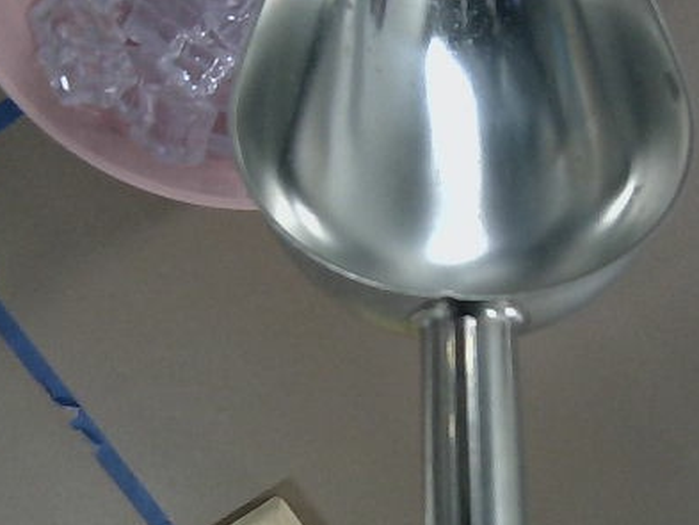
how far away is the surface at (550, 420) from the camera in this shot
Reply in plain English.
The distance between the lens and the surface at (550, 420) is 15.6 inches.
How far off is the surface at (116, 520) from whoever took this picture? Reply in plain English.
The depth at the surface at (116, 520) is 16.0 inches.
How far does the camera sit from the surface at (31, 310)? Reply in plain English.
In this image, the depth of the surface at (31, 310) is roughly 15.4 inches.
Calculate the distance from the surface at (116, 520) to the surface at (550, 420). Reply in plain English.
As the crow flies, the surface at (116, 520) to the surface at (550, 420) is 8.6 inches.
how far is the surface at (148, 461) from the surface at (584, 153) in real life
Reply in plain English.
Measured point to point, the surface at (584, 153) and the surface at (148, 461) are 12.4 inches apart.
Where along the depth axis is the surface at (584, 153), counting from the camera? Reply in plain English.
In camera coordinates, the surface at (584, 153) has a depth of 5.6 inches.
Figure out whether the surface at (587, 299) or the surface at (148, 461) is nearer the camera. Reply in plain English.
Looking at the surface at (148, 461) and the surface at (587, 299), what sits nearer the lens is the surface at (587, 299).
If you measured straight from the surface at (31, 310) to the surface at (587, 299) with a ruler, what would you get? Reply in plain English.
The vector from the surface at (31, 310) to the surface at (587, 299) has a length of 12.2 inches.
